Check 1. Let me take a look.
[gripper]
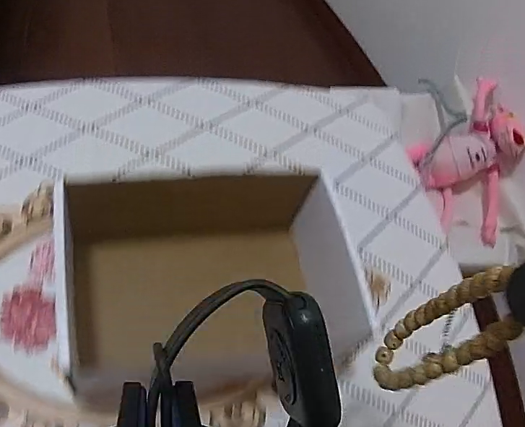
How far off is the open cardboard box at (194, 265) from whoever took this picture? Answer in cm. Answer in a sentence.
From where the picture was taken, the open cardboard box at (194, 265) is about 31.3 cm away.
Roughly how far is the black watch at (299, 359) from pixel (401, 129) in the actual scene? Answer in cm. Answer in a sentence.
The black watch at (299, 359) and pixel (401, 129) are 86.9 cm apart.
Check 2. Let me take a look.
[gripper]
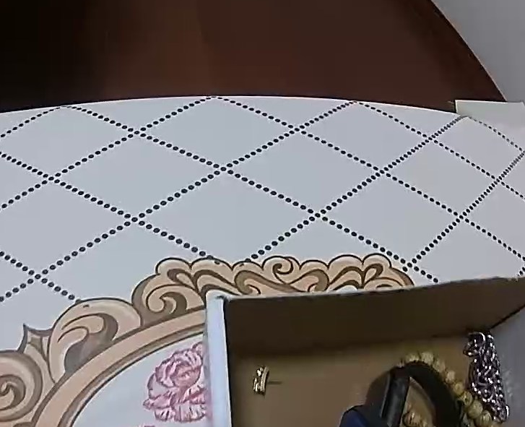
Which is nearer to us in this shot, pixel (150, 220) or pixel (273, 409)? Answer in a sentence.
Of pixel (150, 220) and pixel (273, 409), the camera is closer to pixel (273, 409).
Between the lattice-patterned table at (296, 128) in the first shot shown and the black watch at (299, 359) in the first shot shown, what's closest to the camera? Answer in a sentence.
Between the lattice-patterned table at (296, 128) in the first shot shown and the black watch at (299, 359) in the first shot shown, the one that comes first in depth is the black watch.
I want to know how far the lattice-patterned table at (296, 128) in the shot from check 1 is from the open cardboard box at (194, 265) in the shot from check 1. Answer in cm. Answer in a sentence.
The estimated distance from the open cardboard box at (194, 265) in the shot from check 1 to the lattice-patterned table at (296, 128) in the shot from check 1 is 19.0 cm.
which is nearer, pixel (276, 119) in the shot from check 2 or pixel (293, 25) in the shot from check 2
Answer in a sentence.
In the depth comparison of pixel (276, 119) in the shot from check 2 and pixel (293, 25) in the shot from check 2, the closer one is pixel (276, 119) in the shot from check 2.
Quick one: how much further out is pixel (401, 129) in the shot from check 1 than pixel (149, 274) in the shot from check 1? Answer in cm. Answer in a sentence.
The range offset of pixel (401, 129) in the shot from check 1 beyond pixel (149, 274) in the shot from check 1 is 59.7 cm.
